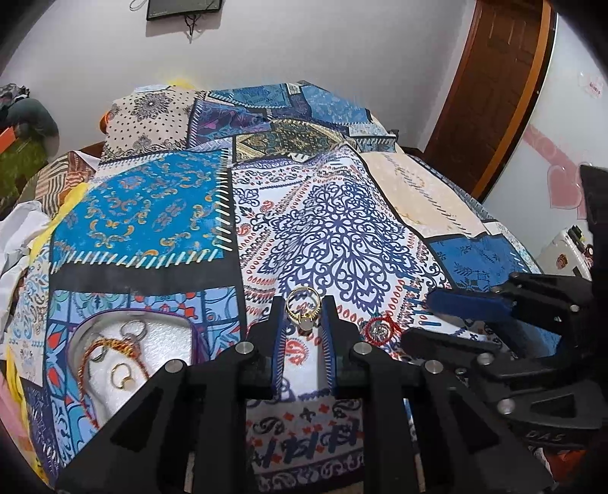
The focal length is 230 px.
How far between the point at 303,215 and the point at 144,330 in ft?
0.52

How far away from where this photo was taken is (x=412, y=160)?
1.250ft

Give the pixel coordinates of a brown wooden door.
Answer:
(494, 83)

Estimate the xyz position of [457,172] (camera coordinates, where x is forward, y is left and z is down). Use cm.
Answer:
(156.4, -126.4, -60.2)

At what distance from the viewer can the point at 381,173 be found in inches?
11.67

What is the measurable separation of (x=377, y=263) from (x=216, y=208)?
160mm

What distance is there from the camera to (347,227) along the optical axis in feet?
0.58

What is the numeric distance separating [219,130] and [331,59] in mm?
1170

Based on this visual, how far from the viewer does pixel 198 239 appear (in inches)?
7.84

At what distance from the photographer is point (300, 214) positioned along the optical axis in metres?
0.21

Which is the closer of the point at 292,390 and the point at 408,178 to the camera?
the point at 292,390

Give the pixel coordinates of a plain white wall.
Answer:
(304,41)

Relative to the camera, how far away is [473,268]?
16.7 centimetres

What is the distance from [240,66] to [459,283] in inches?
56.79

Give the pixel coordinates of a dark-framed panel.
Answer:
(184, 8)

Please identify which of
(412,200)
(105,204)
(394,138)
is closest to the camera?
(105,204)

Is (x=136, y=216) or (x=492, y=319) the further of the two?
(x=136, y=216)

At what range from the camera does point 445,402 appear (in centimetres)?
4.7

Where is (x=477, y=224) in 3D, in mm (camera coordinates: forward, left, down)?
(254, -235, -28)

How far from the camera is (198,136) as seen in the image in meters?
0.45
